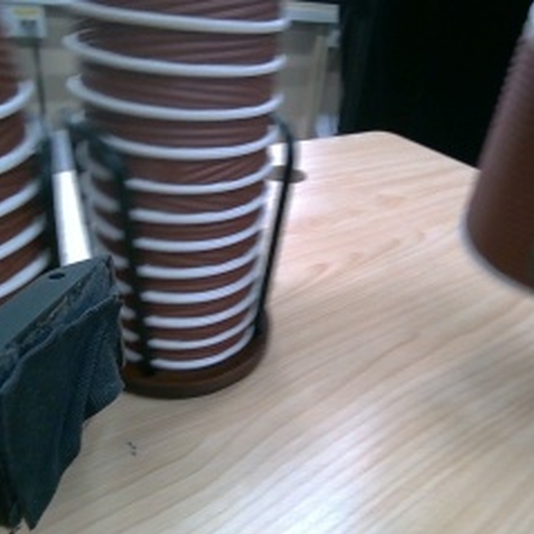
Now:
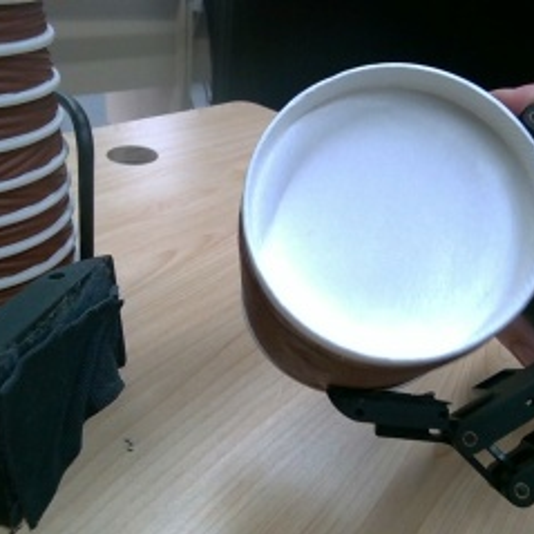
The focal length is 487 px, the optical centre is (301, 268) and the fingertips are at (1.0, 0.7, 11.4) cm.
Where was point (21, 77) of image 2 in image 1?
[256, 93]
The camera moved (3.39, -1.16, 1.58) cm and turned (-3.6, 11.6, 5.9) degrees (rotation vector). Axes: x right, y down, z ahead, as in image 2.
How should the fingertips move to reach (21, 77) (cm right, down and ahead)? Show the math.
Same point in image 1: (256, 93)
Lens distortion: small
Corrected for the turn = (256, 93) rotated by (3.6, -11.6, -5.9) degrees = (130, 60)
Disparity in x = 130 - 21 = 109 px
Pixels from centre = 130 - 301 = -171 px
Depth = (focal length * move right - pixels from centre * move ahead) / disparity = (487 * 3.39 - (-171) * 1.58) / 109 = (1650.93 - (-270.18)) / 109 = 1921.11 / 109 = 17.6 cm
Right of the camera: about -10.3 cm
Down from the camera: about -7.0 cm
Offset = (right, down, depth) - fingertips = (-10.3, -7.0, 17.6) - (1.0, 0.7, 11.4) = (-11.3, -7.7, 6.2) cm
Between the fingers? no
